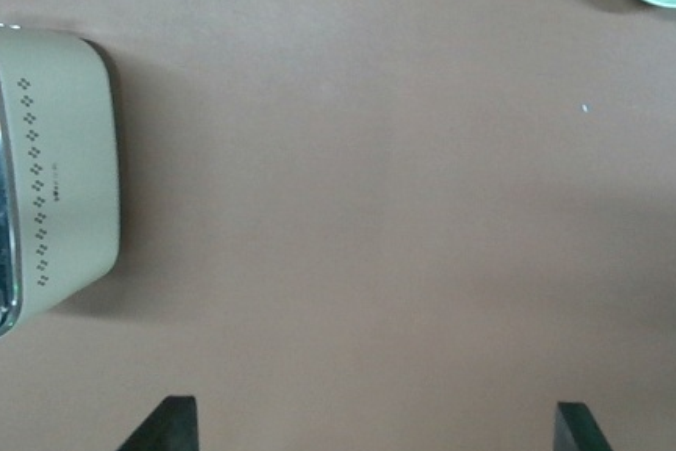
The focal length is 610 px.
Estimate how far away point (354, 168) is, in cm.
61.7
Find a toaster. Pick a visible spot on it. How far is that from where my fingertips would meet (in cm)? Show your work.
Where the fingertips would meet: pixel (376, 435), depth ≈ 16.4 cm
Toaster: pixel (11, 105), depth ≈ 45.1 cm
Ahead = object depth − fingertip depth = 45.1 − 16.4 = 28.7 cm
Right of the fingertips ≈ -29.2 cm
Down from the fingertips ≈ -13.7 cm
Total distance = √(ahead² + right² + down²) = √(28.7² + (-29.2)² + (-13.7)²) = 43.2 cm
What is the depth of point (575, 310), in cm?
64.0
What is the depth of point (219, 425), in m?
0.68
